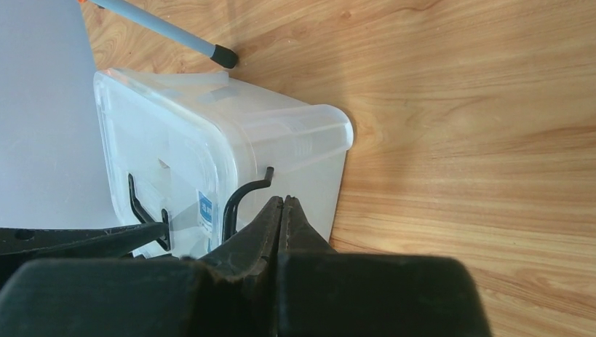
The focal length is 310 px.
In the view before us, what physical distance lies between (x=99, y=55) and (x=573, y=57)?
795 millimetres

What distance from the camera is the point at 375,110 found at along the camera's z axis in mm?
240

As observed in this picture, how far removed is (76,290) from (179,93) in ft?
0.711

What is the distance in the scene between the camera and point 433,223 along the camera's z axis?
0.229 meters

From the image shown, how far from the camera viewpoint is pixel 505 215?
0.195m

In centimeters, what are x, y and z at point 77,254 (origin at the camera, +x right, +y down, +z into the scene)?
(-14.0, 5.4, 19.4)

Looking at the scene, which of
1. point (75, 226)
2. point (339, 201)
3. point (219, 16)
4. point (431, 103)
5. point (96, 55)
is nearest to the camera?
point (431, 103)

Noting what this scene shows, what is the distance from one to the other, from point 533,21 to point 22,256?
1.019 ft

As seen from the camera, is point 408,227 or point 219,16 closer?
point 408,227

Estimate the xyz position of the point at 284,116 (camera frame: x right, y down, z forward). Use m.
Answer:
(-0.010, -0.037, 0.218)

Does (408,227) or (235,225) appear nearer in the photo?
(235,225)

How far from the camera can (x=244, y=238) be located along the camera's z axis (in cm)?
9.3

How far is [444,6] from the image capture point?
7.47 inches

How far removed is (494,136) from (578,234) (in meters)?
0.067

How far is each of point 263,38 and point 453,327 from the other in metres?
0.314

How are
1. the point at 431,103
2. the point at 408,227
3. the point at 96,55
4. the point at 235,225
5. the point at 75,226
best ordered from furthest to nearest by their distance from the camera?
1. the point at 75,226
2. the point at 96,55
3. the point at 408,227
4. the point at 431,103
5. the point at 235,225

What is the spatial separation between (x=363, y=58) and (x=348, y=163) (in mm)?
86

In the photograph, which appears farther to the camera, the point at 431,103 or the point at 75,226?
the point at 75,226

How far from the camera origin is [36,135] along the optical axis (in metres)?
0.698

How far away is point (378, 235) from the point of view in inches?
10.47

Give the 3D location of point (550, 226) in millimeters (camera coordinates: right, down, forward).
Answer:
(145, 33, 180)

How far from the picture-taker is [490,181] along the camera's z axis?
19.6 centimetres

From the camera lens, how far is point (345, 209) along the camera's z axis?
0.935ft
